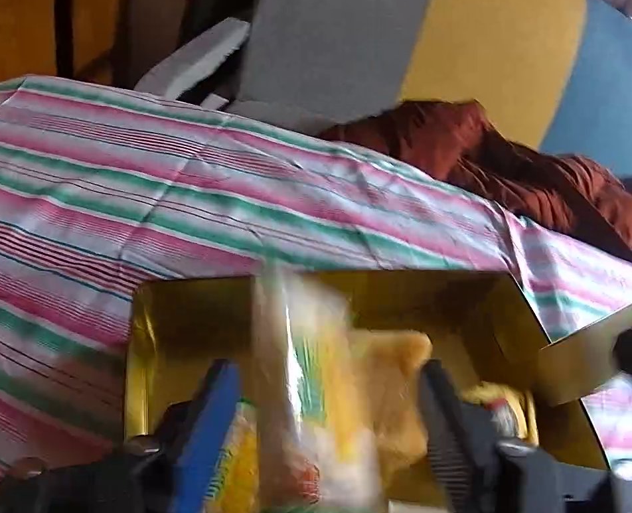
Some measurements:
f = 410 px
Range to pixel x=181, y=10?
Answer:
The camera is separated from pixel x=181, y=10 by 1052 mm.
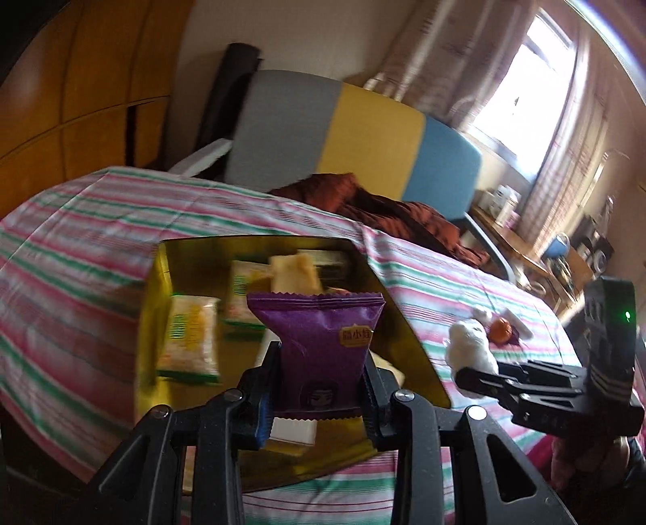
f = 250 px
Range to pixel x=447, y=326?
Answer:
The camera is separated from pixel x=447, y=326 by 375 mm.
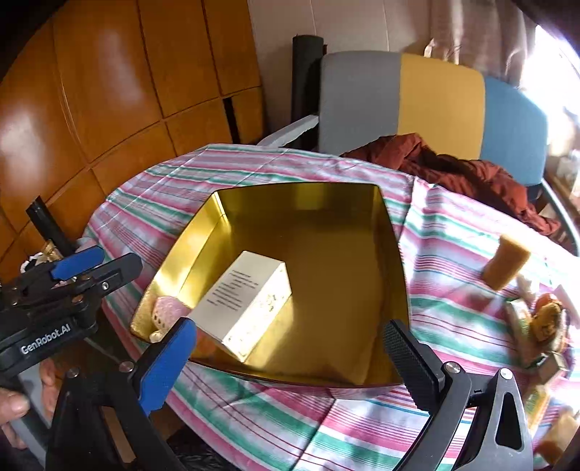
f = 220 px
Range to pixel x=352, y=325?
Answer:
The camera is separated from pixel x=352, y=325 by 224 mm.
